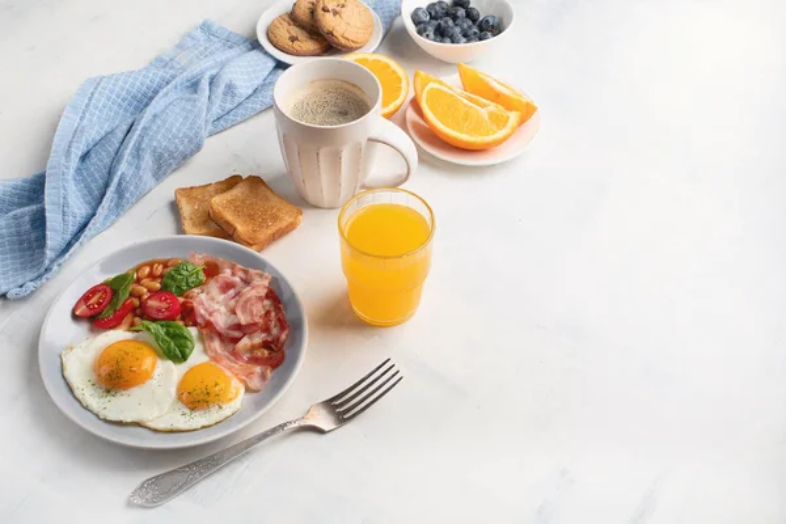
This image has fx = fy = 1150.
Test: the fried egg at column 121, row 376 width greater than 2 inches? Answer: yes
So how far is the glass of orange juice at column 385, row 253 from the plate of breakfast at column 172, row 342? (in inches) Roughly is fine. Answer: 7 inches
Am I right that the glass of orange juice at column 385, row 253 is wider than 5.8 inches? Answer: no
